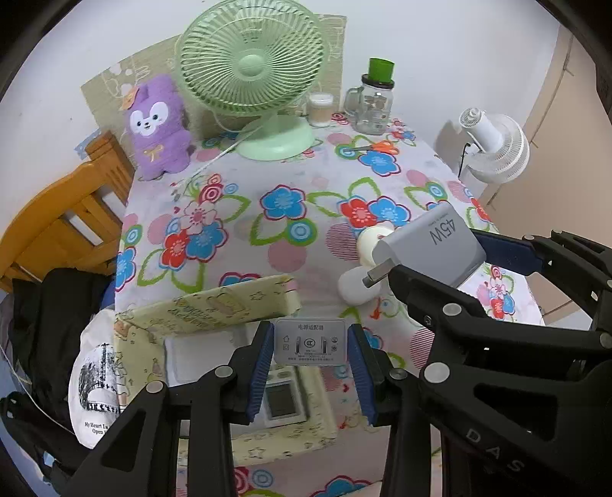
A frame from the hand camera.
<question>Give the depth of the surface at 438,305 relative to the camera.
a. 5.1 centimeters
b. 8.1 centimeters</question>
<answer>b. 8.1 centimeters</answer>
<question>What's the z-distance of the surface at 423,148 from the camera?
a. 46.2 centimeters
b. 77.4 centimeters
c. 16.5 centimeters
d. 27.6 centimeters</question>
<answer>a. 46.2 centimeters</answer>
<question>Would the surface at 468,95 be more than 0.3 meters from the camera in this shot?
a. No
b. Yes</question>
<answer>b. Yes</answer>
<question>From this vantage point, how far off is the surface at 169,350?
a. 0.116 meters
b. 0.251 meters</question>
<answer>b. 0.251 meters</answer>
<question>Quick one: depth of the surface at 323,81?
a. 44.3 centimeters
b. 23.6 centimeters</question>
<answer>a. 44.3 centimeters</answer>
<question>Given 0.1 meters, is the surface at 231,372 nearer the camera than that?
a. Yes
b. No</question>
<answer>a. Yes</answer>
